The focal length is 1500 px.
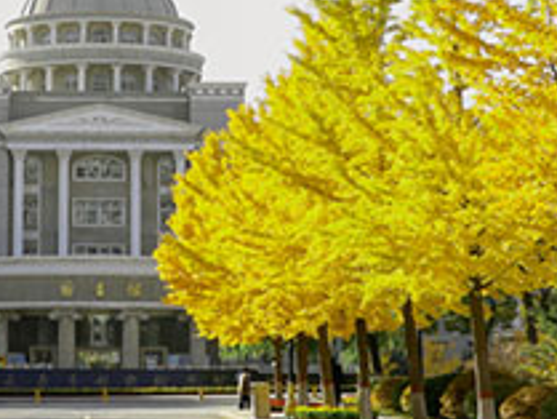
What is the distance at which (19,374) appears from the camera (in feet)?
239

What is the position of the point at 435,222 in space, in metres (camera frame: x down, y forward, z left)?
(0.18, 21.49, -2.18)

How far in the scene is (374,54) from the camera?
25.5m

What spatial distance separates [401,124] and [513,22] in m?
6.42

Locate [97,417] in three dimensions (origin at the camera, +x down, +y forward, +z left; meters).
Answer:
(6.55, 47.04, 5.69)

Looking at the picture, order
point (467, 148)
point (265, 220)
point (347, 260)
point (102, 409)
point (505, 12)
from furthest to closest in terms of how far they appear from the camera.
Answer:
point (102, 409) > point (265, 220) > point (347, 260) > point (467, 148) > point (505, 12)

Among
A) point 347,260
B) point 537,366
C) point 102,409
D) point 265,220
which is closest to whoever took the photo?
point 347,260

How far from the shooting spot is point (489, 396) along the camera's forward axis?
24284 millimetres

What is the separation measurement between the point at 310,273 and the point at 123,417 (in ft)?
69.4

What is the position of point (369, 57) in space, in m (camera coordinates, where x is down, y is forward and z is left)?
(-2.55, 25.52, -1.50)

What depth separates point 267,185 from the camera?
98.9 ft

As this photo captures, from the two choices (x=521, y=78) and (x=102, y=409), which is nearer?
(x=521, y=78)

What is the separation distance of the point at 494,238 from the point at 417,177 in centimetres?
150

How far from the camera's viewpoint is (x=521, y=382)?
1530 inches

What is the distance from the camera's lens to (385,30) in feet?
86.3

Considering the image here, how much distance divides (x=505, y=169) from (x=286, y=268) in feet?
41.9

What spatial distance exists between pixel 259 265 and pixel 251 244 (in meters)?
1.13

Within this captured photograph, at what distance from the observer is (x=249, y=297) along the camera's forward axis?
3802 centimetres

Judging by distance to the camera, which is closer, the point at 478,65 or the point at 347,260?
the point at 478,65

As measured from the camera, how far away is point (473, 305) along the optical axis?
2455 centimetres

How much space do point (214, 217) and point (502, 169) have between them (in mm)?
21219

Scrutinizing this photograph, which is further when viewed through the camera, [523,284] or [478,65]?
[523,284]

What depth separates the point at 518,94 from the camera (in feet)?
56.2
